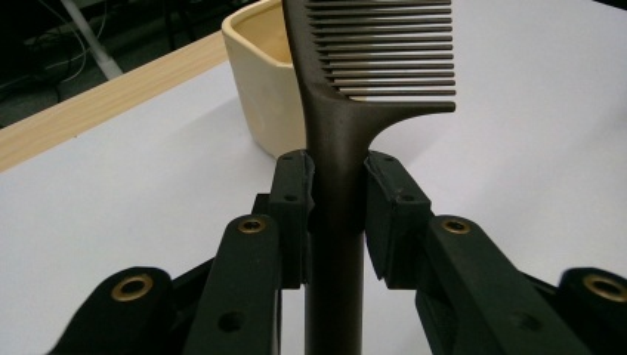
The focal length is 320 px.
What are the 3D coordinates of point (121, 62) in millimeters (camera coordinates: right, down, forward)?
(-900, -540, 1496)

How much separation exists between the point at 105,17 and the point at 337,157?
2023 mm

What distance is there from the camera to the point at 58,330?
0.21m

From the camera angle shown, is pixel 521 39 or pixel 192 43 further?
pixel 192 43

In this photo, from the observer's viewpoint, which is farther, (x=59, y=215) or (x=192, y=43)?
(x=192, y=43)

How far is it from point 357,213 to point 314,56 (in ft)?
0.17

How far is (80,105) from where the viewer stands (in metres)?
0.37

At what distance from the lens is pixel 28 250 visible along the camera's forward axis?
0.24m

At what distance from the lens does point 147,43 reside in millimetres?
1582

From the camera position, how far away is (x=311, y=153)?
0.10 m

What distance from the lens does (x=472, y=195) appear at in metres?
0.26

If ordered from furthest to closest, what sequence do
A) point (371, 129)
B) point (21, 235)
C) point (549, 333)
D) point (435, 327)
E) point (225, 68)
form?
point (225, 68), point (21, 235), point (371, 129), point (435, 327), point (549, 333)

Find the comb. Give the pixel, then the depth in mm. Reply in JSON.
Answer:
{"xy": [348, 111], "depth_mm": 98}

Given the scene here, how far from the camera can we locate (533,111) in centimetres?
30.9

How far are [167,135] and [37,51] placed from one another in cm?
183.2

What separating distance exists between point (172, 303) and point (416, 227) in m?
0.06

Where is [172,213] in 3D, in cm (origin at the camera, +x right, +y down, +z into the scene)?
(-11.2, 2.9, 25.5)

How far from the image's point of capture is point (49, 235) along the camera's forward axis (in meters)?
0.24
